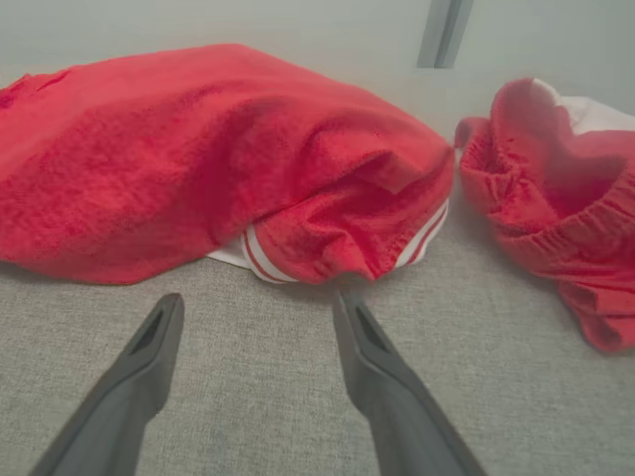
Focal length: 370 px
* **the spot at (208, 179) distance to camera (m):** 0.15
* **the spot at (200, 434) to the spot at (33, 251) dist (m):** 0.11
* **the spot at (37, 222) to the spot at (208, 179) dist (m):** 0.08
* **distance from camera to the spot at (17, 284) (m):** 0.16
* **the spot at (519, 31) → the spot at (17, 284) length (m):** 0.81
